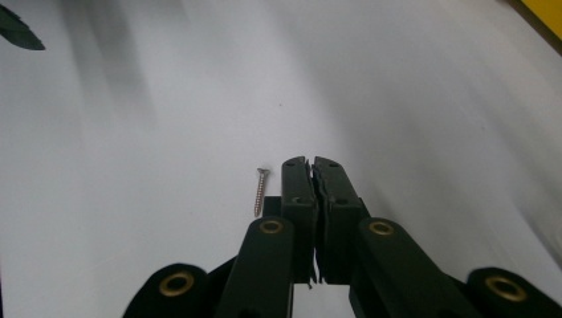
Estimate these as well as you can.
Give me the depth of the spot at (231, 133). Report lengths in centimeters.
16.1 centimeters
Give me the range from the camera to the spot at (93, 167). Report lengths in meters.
0.165 meters
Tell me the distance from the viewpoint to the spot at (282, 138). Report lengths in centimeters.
15.6 centimeters
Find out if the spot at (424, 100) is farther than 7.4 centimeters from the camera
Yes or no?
yes
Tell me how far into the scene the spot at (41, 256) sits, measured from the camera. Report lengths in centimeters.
15.2 centimeters
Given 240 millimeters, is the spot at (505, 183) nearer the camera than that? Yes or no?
yes
